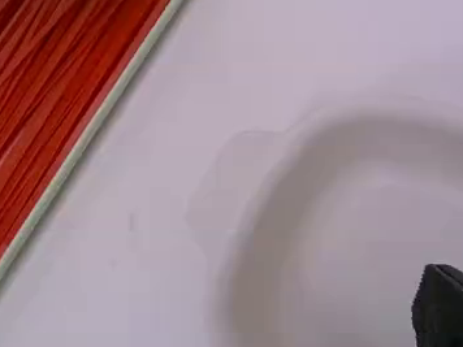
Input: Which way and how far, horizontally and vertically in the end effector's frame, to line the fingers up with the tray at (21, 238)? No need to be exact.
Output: 9 cm left, 13 cm down
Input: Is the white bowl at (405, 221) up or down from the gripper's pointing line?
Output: Down
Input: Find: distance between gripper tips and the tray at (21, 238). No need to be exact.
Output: 23 cm
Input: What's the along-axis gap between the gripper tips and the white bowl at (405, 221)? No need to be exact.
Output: 12 cm
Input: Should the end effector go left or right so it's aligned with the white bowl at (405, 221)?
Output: Right
